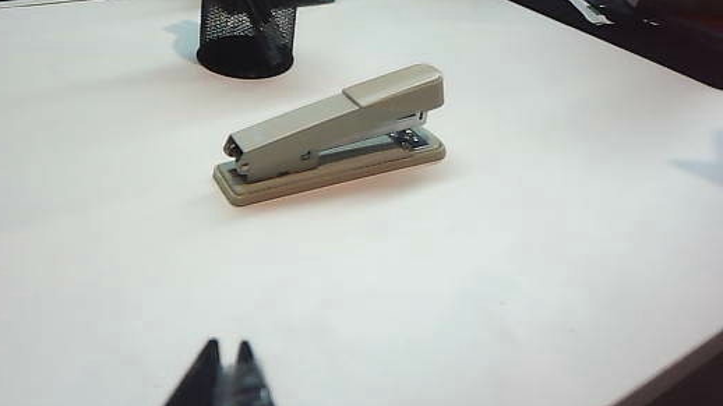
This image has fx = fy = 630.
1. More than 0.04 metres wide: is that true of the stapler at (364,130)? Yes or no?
yes
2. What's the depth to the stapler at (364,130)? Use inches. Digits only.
15.5
